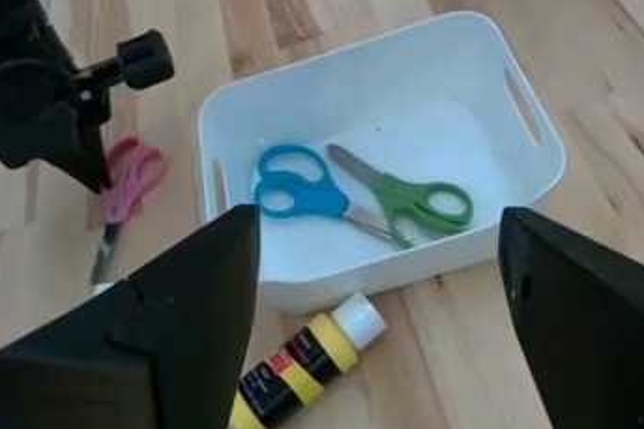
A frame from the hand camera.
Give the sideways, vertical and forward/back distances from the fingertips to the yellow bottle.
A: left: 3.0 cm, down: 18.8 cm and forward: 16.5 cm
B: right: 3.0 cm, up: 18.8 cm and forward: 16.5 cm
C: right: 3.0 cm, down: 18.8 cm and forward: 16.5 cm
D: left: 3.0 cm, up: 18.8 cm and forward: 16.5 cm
A: left: 3.0 cm, down: 18.8 cm and forward: 16.5 cm
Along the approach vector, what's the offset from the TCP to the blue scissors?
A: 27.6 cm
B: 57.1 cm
A: 27.6 cm
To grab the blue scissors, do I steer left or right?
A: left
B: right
A: left
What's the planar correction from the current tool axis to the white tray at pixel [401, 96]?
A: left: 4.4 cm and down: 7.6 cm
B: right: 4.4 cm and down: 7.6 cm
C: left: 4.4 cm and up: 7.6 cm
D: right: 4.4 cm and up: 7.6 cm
B: right: 4.4 cm and down: 7.6 cm
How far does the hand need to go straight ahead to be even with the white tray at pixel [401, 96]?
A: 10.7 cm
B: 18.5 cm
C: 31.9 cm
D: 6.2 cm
C: 31.9 cm
